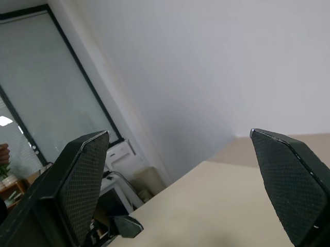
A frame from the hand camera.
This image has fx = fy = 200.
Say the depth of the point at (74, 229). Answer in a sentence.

The distance between the lens and the point at (74, 229) is 6.4 cm.

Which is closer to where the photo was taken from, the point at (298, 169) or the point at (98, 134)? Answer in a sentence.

In the comparison between the point at (298, 169) and the point at (98, 134), the closer to the camera is the point at (298, 169).

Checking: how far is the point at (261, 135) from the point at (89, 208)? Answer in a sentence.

A string stretched from the point at (261, 135) to the point at (89, 208) would measure 7.9 cm.

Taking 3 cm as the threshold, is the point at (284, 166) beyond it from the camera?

Yes

